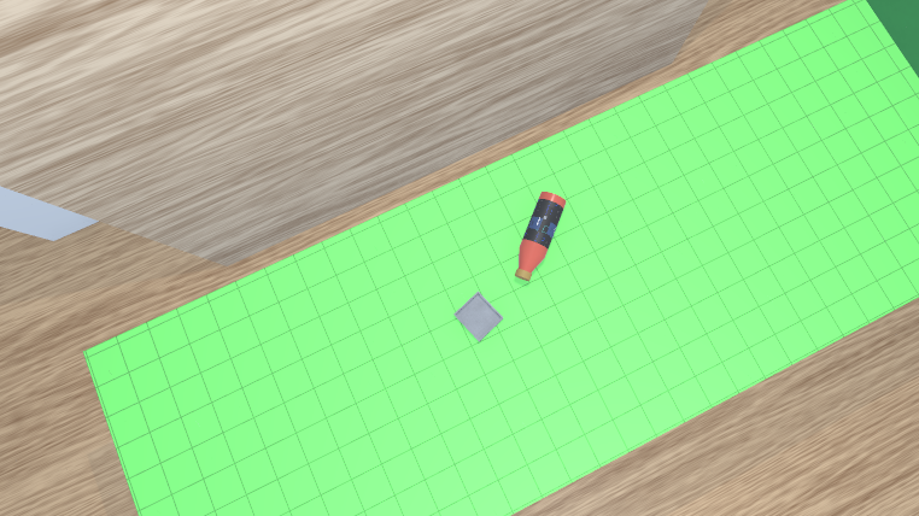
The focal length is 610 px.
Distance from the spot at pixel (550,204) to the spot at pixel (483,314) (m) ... 0.239
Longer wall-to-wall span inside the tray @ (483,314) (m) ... 0.063
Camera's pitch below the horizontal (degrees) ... 80
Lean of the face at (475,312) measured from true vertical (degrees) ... 90
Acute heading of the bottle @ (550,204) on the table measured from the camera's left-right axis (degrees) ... 68
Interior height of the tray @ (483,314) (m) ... 0.009
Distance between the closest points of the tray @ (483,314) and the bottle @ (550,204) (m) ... 0.069
